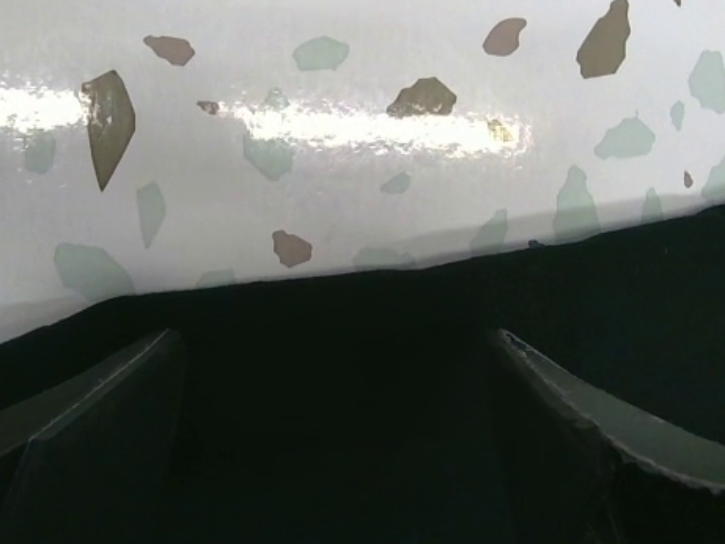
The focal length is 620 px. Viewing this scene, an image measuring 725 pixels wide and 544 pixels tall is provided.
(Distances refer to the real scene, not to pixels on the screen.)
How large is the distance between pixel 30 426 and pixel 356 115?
0.103 meters

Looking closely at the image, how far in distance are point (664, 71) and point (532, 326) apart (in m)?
0.085

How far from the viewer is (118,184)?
0.144 m

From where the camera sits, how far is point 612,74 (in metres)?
0.173

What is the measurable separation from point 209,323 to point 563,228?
0.103 meters

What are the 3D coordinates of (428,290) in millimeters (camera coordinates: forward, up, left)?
(169, -5, -18)

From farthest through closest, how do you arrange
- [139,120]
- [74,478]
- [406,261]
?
[406,261], [139,120], [74,478]

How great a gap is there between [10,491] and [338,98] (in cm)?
11.2

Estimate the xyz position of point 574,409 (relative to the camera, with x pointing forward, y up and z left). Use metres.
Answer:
(0.095, -0.021, -0.033)

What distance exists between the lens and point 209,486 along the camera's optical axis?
0.159 metres

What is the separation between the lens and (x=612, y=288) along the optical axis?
0.184 m

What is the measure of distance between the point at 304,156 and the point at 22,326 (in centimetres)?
7.8

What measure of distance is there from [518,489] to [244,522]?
0.077 meters

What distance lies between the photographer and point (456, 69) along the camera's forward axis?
16.1 centimetres

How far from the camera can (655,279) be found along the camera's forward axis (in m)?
0.188

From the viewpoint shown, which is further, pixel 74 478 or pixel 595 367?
pixel 595 367

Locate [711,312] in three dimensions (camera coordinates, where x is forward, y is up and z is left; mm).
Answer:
(196, -13, -112)

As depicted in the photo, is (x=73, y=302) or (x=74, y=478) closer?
(x=74, y=478)

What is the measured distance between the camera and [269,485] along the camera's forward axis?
163mm

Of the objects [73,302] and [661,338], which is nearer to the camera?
[73,302]

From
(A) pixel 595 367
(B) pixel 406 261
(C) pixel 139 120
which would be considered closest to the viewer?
(C) pixel 139 120

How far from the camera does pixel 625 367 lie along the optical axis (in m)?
0.189

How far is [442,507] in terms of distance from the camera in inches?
7.03
